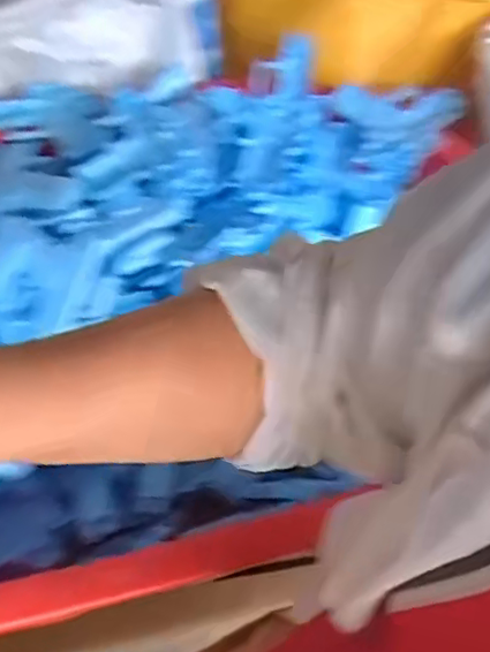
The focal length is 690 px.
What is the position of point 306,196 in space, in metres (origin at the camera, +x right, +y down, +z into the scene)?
(0.068, -0.145, 0.810)

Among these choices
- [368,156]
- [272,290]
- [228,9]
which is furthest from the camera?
[228,9]

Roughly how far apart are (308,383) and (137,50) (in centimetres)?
66.0

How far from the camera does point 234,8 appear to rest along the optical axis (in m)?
0.985

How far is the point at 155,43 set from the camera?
852mm

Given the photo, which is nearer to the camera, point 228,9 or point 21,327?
point 21,327

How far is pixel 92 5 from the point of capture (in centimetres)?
76.9

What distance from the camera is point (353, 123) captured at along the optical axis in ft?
2.880

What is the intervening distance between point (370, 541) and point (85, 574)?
1.012 ft

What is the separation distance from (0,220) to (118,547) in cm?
34.5

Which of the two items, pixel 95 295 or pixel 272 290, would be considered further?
pixel 95 295

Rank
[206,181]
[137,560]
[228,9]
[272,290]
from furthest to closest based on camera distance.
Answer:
[228,9] → [206,181] → [137,560] → [272,290]

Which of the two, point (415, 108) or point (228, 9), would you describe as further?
point (228, 9)

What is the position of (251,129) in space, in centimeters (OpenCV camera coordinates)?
(0.6, -21.6, 79.9)

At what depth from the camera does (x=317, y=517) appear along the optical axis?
0.527 meters

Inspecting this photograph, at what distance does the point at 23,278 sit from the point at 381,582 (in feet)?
1.732

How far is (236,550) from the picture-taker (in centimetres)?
52.2

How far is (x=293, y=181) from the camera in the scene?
2.632ft

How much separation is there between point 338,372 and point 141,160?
501 millimetres

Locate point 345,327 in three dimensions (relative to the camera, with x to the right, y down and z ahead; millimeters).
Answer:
(42, 1, 299)

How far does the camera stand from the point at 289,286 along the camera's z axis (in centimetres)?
33.3

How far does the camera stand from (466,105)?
2.778 feet

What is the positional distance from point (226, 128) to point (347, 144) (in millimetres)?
146
